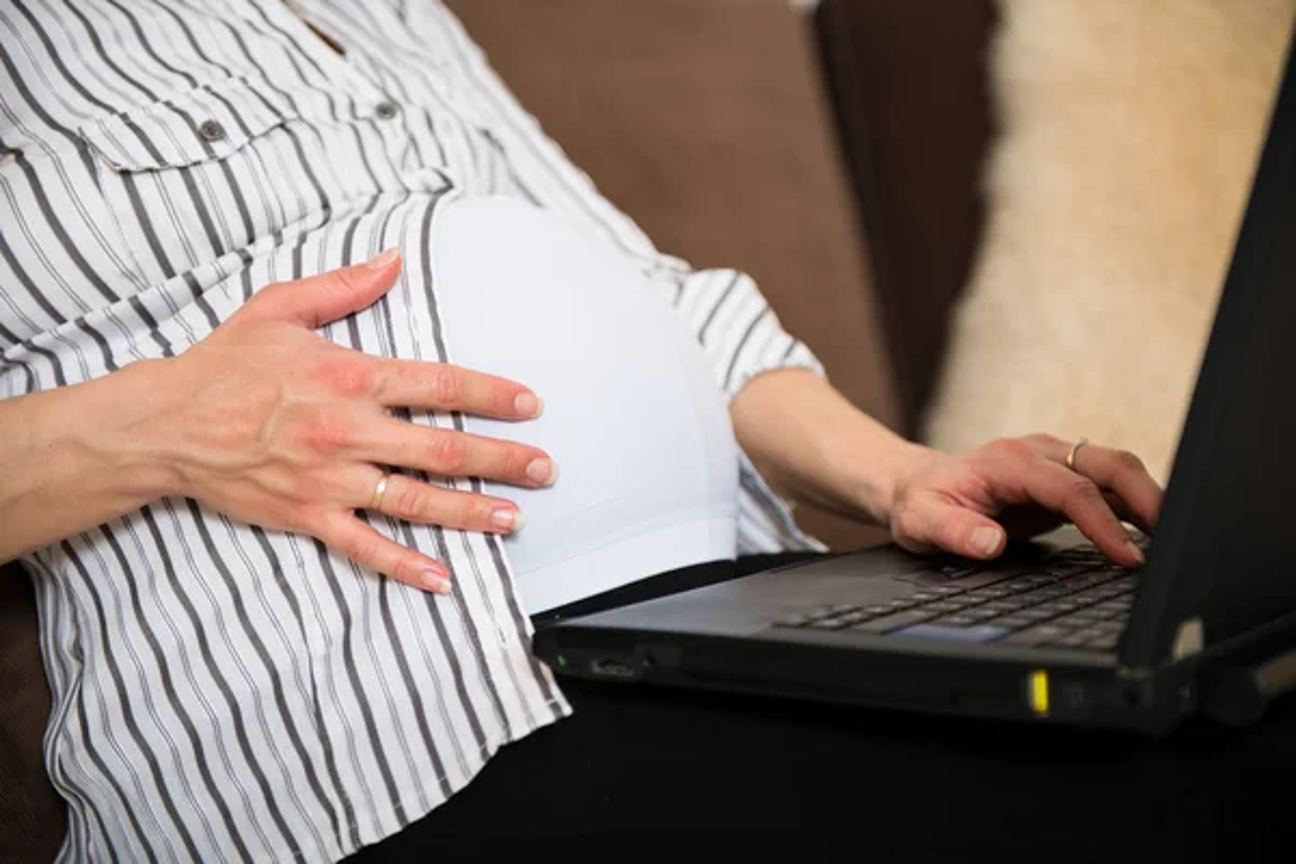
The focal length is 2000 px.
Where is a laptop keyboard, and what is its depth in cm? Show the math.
Pixel: (1001, 603)
Opposite edges: (776, 625), (1135, 590)
Apparent span = √((1135 − 776)² + (625 − 590)²) = 361 px
Real span ≈ 15.0 cm
Distance from the camera = focal length × real span ÷ apparent span = 2000 × 15.0 ÷ 361 = 83.1 cm
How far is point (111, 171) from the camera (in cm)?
96.9
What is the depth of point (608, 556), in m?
0.959
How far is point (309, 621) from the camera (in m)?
0.910
